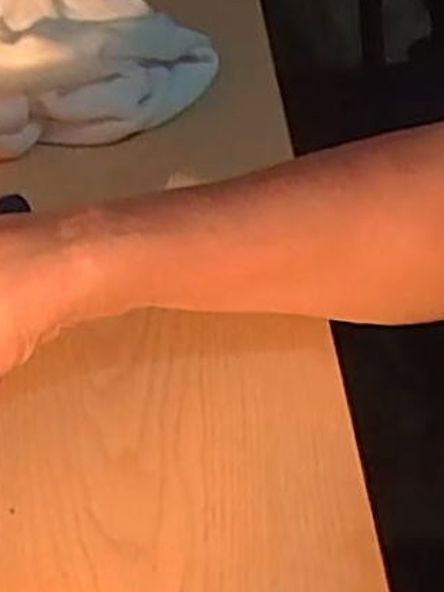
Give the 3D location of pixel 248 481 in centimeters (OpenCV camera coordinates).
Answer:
(1.0, 7.6, 36.0)

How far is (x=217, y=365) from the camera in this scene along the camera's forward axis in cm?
39.9

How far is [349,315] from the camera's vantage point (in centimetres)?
38.3

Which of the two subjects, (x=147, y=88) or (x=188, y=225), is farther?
(x=147, y=88)

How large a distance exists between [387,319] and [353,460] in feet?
0.21

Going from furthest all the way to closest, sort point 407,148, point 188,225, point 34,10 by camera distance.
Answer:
point 34,10
point 407,148
point 188,225

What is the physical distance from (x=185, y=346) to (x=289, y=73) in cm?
75.4

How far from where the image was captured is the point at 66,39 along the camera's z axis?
17.96 inches

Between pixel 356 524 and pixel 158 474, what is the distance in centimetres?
8.0

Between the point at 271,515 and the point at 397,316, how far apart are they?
0.10m

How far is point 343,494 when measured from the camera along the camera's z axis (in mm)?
355

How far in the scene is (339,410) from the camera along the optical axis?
38.2 centimetres

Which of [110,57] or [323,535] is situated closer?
[323,535]

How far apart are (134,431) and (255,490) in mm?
56

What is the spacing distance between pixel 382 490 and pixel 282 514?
0.73 meters

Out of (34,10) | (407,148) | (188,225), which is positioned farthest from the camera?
(34,10)

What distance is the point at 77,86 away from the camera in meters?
0.47

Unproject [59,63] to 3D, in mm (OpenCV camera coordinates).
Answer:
(-87, -124, 454)

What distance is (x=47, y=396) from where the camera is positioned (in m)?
0.38

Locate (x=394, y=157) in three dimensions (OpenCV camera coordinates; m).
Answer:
(0.069, -0.056, 0.355)

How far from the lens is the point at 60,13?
475 millimetres

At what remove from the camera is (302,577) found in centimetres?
33.3

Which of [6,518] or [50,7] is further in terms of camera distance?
[50,7]
